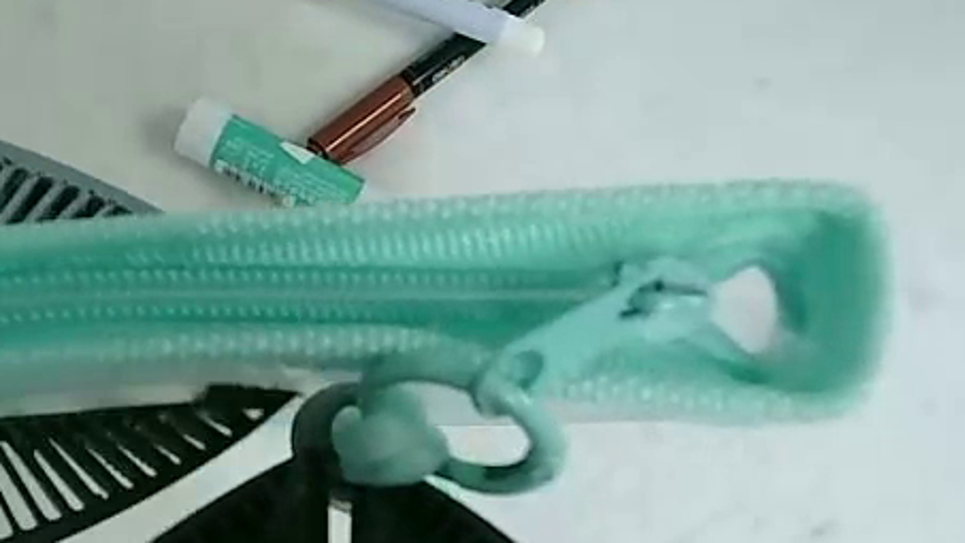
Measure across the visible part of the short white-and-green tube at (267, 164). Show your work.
True span ≈ 1.8 cm
Edges: (255, 190), (280, 138)
Apparent span = √((280 − 255)² + (190 − 138)²) = 58 px
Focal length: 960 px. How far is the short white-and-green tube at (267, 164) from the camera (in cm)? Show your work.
Distance = focal length × true span / apparent span = 960 × 1.8 / 58 = 29.8 cm
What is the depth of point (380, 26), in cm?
33.8
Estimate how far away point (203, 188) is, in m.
0.318
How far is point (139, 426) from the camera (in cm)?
15.9
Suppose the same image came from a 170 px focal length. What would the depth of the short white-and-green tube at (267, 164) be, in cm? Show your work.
Distance = focal length × true span / apparent span = 170 × 1.8 / 58 = 5.3 cm
